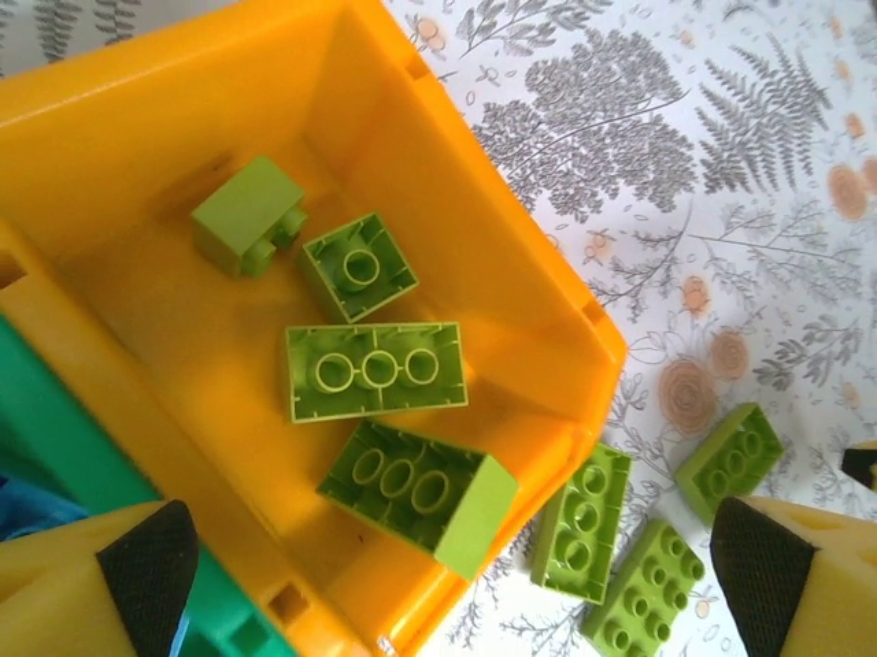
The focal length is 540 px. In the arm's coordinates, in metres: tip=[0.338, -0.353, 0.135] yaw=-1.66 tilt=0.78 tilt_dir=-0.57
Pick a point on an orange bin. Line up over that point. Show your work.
Orange bin: at (119, 136)
Where the gripper would land: (335, 489)
Offset right in the picture ≈ -0.067 m
Offset up in the picture ≈ 0.091 m
Picture right, in the arm's axes = (cos(yaw), sin(yaw)) = (cos(-1.66), sin(-1.66)) = (-0.089, -0.996)
Picture up, in the arm's axes = (-sin(yaw), cos(yaw)) = (0.996, -0.089)
Move = offset right × picture right + offset up × picture up = -0.067 × (-0.089, -0.996) + 0.091 × (0.996, -0.089) = (0.097, 0.059) m
Goal = tip + move = (0.338, -0.353) + (0.097, 0.059) = (0.435, -0.294) m
Length of the move = √(0.097² + 0.059²) = 0.114 m
Already lined up (within 0.02 m)? 0.114 ≥ 0.02, so no
